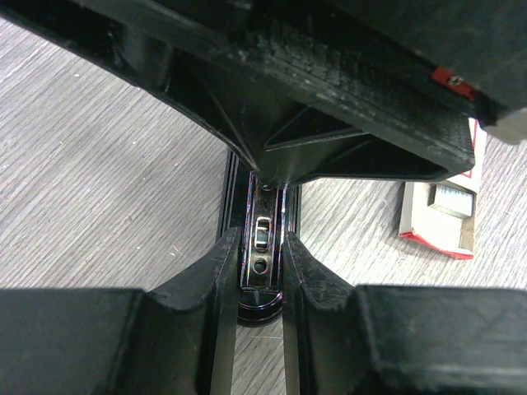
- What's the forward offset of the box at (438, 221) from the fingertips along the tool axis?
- 0.017 m.
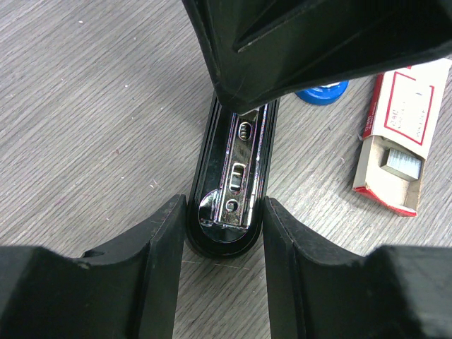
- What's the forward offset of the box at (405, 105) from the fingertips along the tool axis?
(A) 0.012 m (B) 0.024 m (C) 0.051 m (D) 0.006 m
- (C)
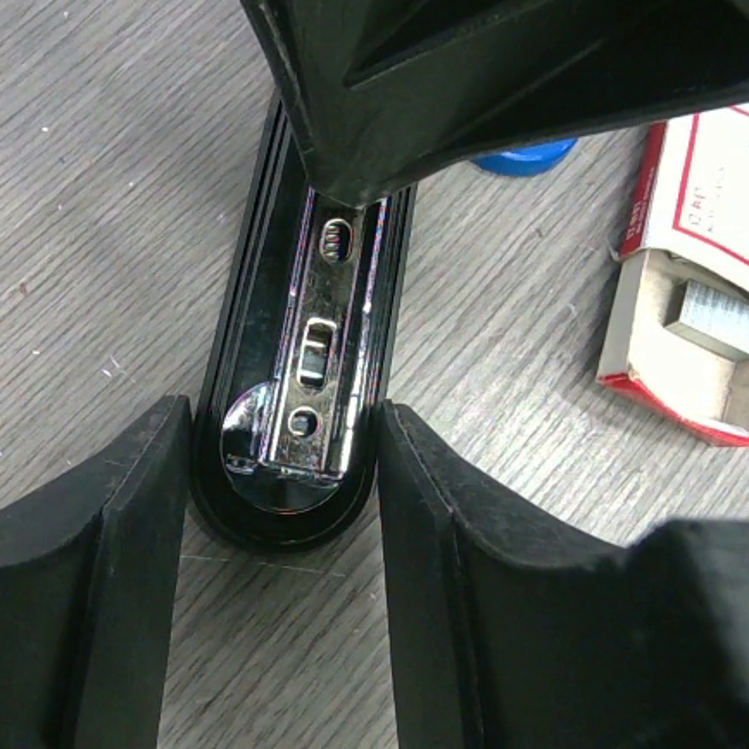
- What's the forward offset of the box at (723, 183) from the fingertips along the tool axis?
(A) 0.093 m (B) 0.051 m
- (B)
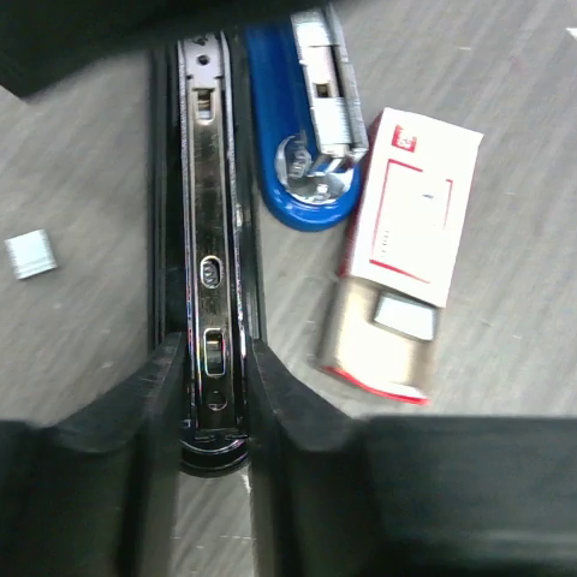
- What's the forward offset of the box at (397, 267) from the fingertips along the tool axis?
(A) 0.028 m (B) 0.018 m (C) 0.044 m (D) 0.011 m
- (A)
